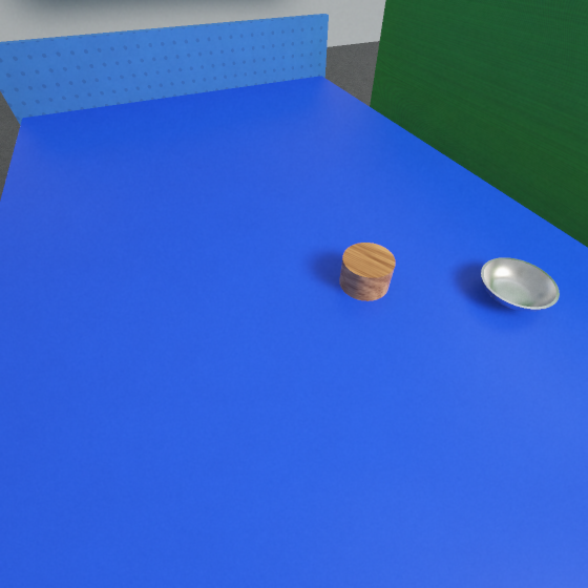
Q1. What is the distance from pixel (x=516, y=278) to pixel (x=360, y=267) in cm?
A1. 20.1 cm

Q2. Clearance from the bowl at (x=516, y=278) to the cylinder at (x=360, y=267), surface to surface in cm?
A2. 10.2 cm

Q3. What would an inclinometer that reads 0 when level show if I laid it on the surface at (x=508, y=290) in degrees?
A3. 0°

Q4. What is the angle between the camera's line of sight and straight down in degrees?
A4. 42°

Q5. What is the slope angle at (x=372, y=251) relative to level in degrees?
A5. 0°

